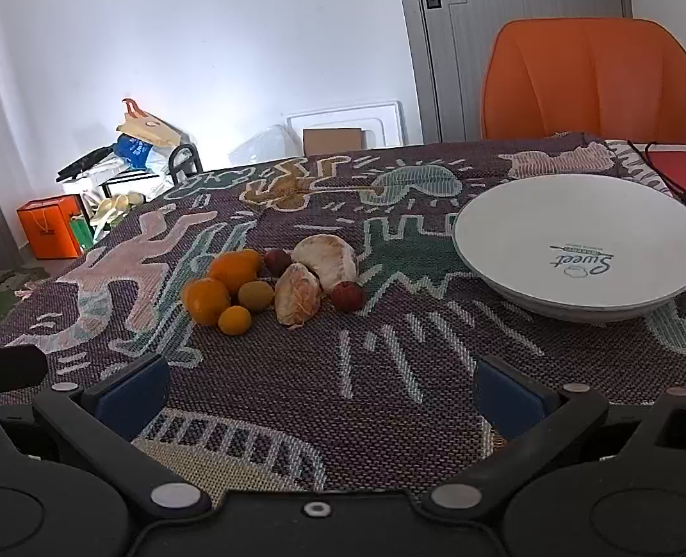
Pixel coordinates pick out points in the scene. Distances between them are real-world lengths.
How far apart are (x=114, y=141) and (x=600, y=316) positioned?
236.9 cm

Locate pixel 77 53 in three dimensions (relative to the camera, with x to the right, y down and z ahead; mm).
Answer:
(-1286, -1080, 1876)

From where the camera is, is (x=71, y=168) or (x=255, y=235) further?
(x=71, y=168)

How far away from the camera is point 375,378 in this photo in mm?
297

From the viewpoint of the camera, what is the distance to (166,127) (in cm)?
193.8

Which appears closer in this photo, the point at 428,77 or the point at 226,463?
the point at 226,463

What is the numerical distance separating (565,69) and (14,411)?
93.7cm

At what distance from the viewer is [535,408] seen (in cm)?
9.5

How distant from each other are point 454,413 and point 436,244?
18.9 cm

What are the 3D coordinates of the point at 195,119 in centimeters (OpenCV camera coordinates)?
(-65.4, -70.5, 197.7)

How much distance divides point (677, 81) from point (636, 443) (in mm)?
919

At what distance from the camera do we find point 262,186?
62.0 cm

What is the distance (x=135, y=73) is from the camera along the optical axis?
1896 millimetres

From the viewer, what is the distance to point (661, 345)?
0.259 m

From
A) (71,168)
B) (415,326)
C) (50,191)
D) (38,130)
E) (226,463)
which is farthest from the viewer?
(50,191)

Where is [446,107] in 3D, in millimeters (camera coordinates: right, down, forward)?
(405, -652, 1737)

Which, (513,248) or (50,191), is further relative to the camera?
(50,191)

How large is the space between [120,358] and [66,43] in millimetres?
2256

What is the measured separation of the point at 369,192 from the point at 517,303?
0.280 m

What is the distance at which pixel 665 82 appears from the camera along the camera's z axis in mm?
689

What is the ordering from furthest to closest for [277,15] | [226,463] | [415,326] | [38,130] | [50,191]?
[50,191] > [38,130] > [277,15] > [415,326] > [226,463]

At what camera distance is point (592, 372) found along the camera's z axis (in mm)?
259

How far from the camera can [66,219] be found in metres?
2.242
